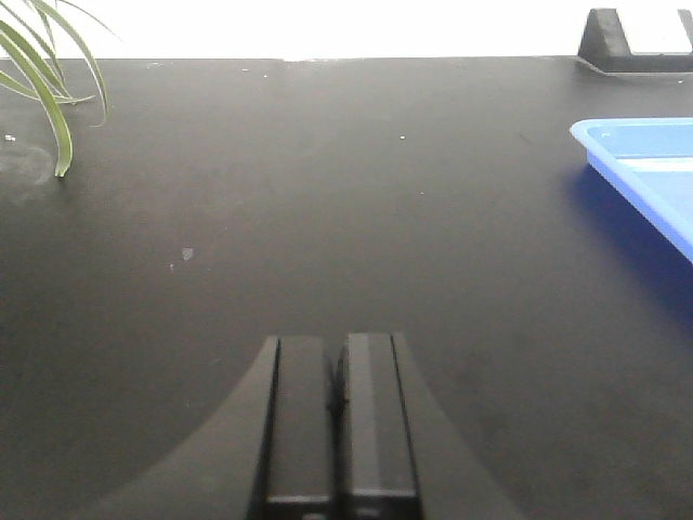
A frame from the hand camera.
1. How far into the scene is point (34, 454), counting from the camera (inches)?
Around 9.8 inches
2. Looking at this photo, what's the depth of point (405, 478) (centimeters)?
Around 7.5 centimeters
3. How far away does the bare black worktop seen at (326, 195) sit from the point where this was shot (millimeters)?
Around 451 millimeters
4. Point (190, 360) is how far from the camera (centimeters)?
Around 29.6 centimeters
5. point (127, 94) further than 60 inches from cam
No
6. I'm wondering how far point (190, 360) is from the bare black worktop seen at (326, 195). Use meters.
Around 0.200 meters
